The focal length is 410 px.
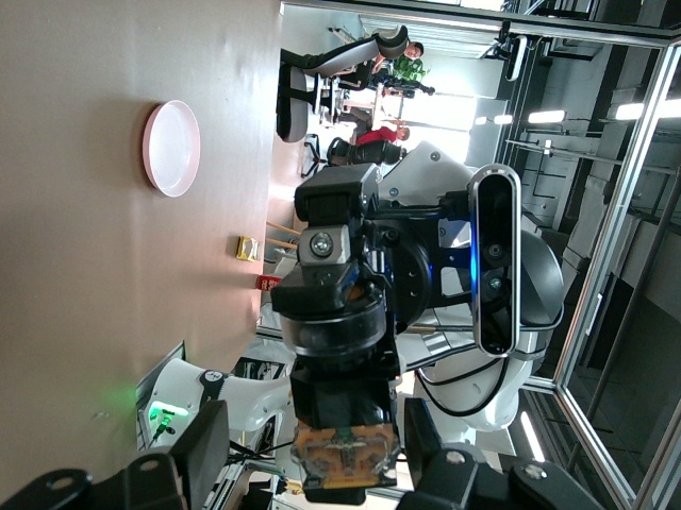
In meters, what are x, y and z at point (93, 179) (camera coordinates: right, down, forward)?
(-0.380, -0.122, 0.620)

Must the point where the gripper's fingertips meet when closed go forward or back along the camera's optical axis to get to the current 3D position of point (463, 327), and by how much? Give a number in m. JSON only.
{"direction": "forward", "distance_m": 0.057}

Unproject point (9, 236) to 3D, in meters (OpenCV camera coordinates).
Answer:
(-0.407, -0.028, 0.497)

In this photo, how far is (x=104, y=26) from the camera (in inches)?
23.19

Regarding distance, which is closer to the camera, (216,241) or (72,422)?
(72,422)

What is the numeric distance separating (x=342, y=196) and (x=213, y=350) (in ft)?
3.85

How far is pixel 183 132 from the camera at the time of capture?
83.7cm

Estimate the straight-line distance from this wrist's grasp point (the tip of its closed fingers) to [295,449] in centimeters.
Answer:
2.0

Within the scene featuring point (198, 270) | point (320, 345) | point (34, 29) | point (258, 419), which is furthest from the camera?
point (198, 270)

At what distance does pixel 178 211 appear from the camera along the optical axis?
88.7 centimetres

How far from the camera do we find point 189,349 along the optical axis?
41.86 inches

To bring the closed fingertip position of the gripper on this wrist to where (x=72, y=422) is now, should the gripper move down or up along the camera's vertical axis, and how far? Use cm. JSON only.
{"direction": "down", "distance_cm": 20.3}

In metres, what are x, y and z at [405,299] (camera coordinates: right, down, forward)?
(0.030, 0.019, 0.200)

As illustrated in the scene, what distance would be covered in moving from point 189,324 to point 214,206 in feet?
1.01

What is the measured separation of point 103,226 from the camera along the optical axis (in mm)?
662

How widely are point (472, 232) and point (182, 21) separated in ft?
2.73

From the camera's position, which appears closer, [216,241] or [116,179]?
[116,179]

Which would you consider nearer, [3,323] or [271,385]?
[3,323]

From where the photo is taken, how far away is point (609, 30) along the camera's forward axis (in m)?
1.13

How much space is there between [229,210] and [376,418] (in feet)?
3.56

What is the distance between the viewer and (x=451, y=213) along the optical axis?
18.3 centimetres

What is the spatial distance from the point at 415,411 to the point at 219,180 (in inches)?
40.39

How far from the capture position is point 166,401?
0.88 meters

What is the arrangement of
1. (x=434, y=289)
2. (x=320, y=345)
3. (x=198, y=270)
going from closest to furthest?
1. (x=320, y=345)
2. (x=434, y=289)
3. (x=198, y=270)

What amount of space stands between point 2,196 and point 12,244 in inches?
2.44

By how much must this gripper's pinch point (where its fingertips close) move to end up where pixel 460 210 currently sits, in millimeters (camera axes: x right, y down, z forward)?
(62, -84, 18)

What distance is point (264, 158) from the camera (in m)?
1.40
